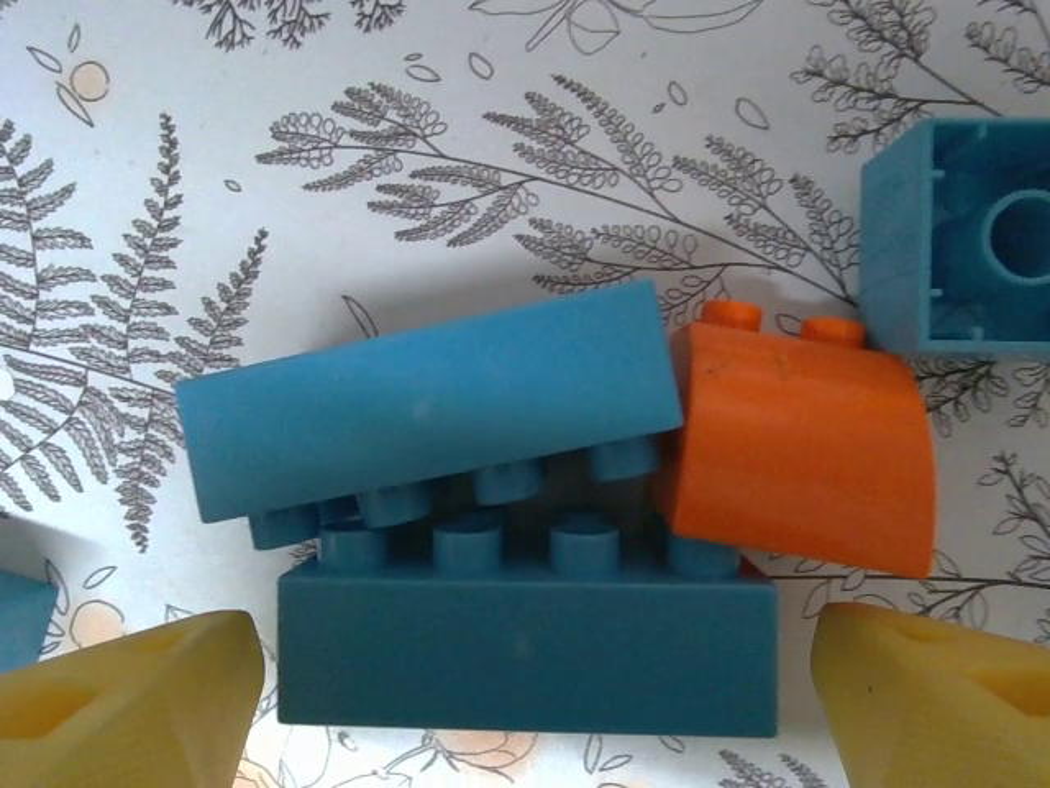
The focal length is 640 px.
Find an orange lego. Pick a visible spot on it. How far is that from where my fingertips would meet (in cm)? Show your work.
Where the fingertips would meet: at (538, 637), depth ≈ 9.3 cm
Orange lego: at (799, 455), depth ≈ 8.0 cm
Ahead = object depth - fingertip depth = 8.0 - 9.3 = -1.3 cm
Right of the fingertips ≈ 3.3 cm
Down from the fingertips ≈ -2.8 cm
Distance = √(ahead² + right² + down²) = √((-1.3)² + 3.3² + (-2.8)²) = 4.5 cm
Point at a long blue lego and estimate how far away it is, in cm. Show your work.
Position in the image: (486, 394)
Edges: (193, 470), (672, 371)
Size in pixels = √((672 - 193)² + (470 - 371)²) = 489 px
Actual size ≈ 6.2 cm
Depth = focal length × actual size / size in pixels = 640 × 6.2 / 489 = 8.1 cm
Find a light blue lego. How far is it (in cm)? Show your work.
Position in the image: (957, 196)
Edges: (954, 120), (954, 352)
Size in pixels = 352 - 120 = 232 px
Actual size ≈ 3.1 cm
Depth = focal length × actual size / size in pixels = 640 × 3.1 / 232 = 8.6 cm
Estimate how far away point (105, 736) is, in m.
0.06
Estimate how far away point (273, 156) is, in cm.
11.4
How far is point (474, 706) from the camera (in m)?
0.08
